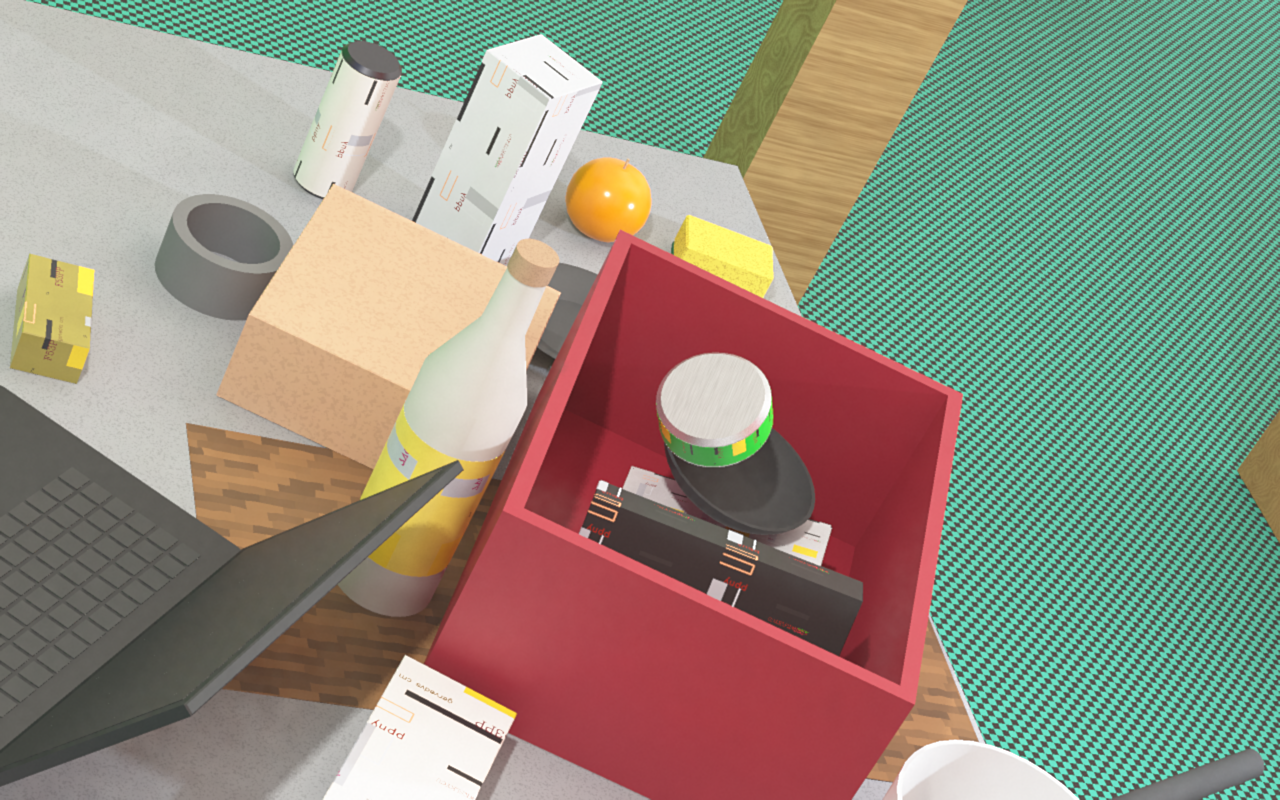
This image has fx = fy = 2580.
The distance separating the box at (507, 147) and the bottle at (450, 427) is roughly forty-six centimetres.
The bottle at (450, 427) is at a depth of one hundred seventy-two centimetres.
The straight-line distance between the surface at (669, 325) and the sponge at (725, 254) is thirty centimetres.
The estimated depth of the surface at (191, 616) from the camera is one hundred sixty-five centimetres.
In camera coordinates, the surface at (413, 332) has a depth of one hundred ninety-five centimetres.
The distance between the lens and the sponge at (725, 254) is two hundred thirty-three centimetres.
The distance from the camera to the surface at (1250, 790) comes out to three hundred nineteen centimetres.
